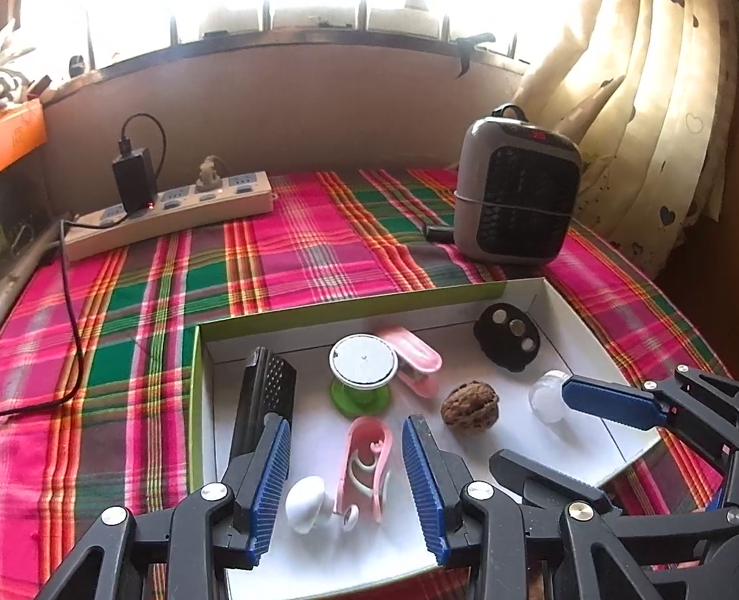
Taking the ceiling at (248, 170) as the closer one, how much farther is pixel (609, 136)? I can't see the ceiling here.
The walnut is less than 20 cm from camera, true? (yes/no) Yes.
